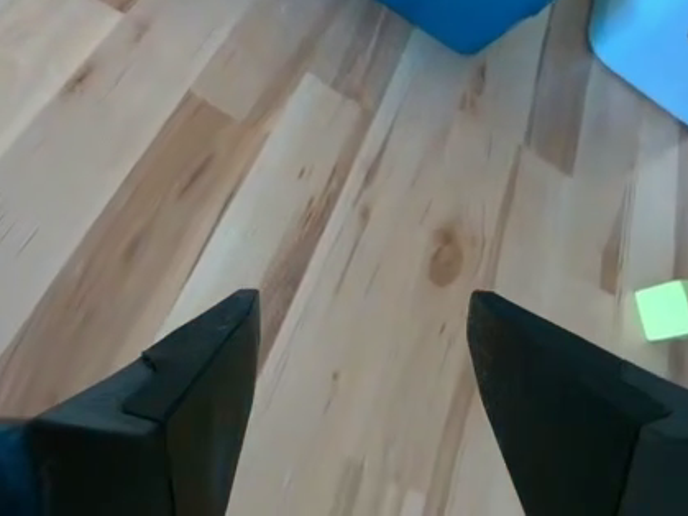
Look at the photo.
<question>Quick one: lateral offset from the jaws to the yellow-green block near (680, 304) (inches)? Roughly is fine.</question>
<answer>7 in to the right</answer>
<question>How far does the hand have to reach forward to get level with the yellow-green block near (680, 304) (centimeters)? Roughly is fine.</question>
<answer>17 cm</answer>
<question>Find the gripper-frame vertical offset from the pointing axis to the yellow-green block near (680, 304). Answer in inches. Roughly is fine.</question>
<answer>3 in down</answer>
